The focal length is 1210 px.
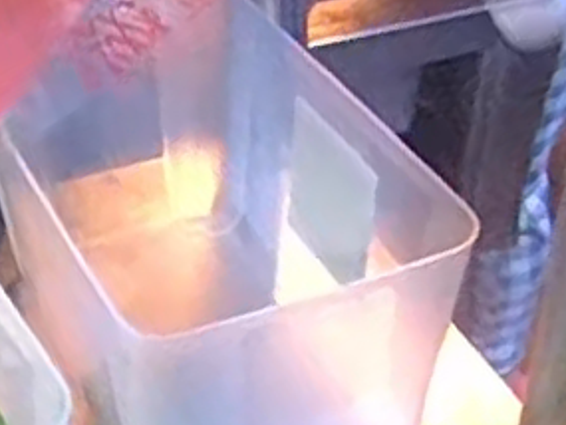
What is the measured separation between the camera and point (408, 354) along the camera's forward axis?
1.351ft

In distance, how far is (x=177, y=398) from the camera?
1.256 ft

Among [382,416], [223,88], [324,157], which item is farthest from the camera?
[223,88]

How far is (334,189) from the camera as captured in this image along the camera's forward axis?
1.581 feet

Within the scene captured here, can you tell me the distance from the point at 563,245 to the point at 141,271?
235 mm

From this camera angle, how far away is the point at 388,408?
42.3 cm

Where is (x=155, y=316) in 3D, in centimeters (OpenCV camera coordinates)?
(-5.8, 4.8, 54.8)

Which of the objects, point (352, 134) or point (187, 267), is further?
point (187, 267)

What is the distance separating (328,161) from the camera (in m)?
0.479

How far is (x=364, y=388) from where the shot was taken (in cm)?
41.4

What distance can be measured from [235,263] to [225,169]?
0.159 feet

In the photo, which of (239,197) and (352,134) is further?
(239,197)

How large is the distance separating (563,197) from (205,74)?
0.720 feet

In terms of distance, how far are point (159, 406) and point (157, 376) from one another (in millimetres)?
12

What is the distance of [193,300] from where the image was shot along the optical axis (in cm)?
55.3

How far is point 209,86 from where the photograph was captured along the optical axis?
55.0 cm

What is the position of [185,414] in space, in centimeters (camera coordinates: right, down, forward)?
(-3.2, 6.5, 38.8)

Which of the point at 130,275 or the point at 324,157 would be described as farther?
the point at 130,275

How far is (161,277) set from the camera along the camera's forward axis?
0.557m

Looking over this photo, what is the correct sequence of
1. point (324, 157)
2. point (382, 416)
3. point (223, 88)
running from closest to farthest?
point (382, 416), point (324, 157), point (223, 88)

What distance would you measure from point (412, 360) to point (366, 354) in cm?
2.0

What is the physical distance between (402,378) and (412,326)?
27 millimetres

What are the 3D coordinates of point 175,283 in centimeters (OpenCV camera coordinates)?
(-5.0, 3.3, 55.6)
